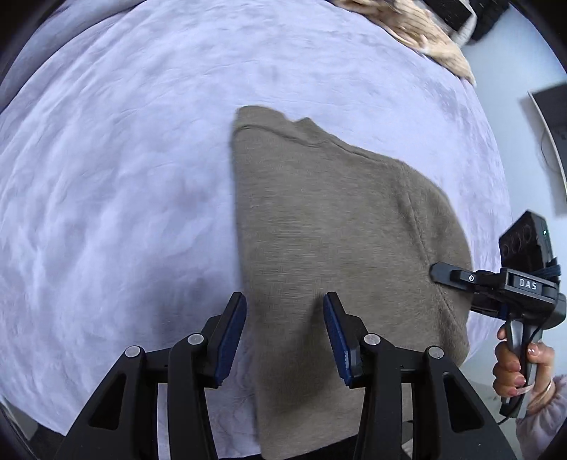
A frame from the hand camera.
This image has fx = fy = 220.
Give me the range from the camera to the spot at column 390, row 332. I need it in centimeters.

Somewhere near 16.4 cm.

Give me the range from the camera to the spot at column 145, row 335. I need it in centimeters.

Somewhere near 13.5 cm.

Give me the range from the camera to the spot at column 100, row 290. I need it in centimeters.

Somewhere near 12.5 cm.

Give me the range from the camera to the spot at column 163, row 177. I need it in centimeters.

Somewhere near 15.5 cm.

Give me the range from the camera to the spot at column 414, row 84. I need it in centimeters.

Somewhere near 28.2 cm.

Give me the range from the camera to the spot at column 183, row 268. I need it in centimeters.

Somewhere near 15.4 cm.

